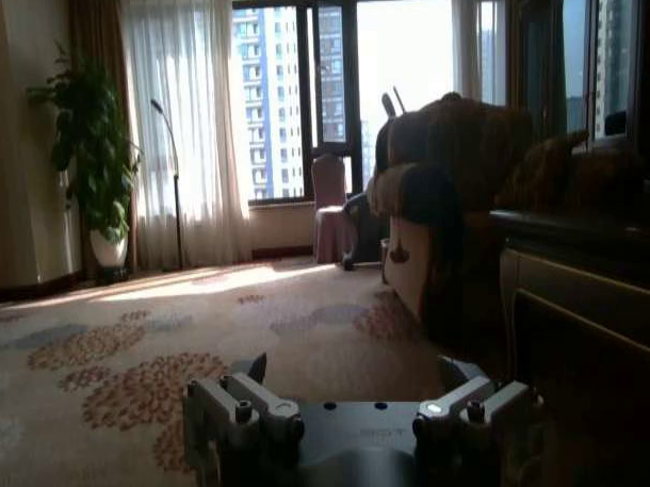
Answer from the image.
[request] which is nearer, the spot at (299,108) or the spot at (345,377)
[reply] the spot at (345,377)
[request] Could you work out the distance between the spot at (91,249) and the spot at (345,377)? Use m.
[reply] approx. 3.41 m
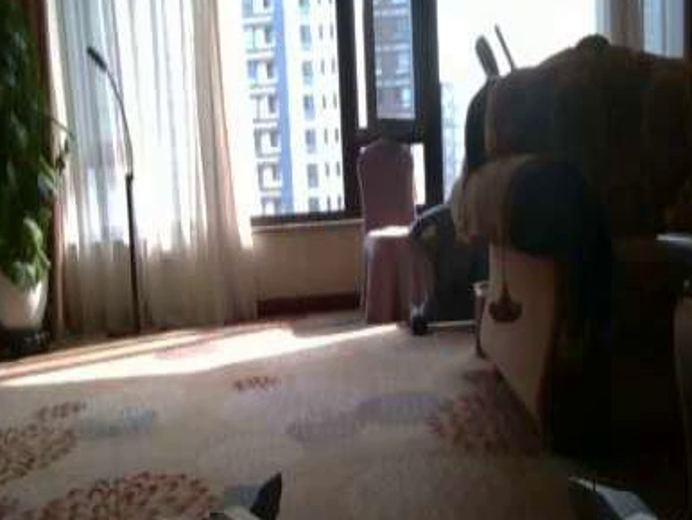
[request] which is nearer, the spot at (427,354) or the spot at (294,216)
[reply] the spot at (427,354)
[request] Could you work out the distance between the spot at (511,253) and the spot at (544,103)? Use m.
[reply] approx. 0.54 m
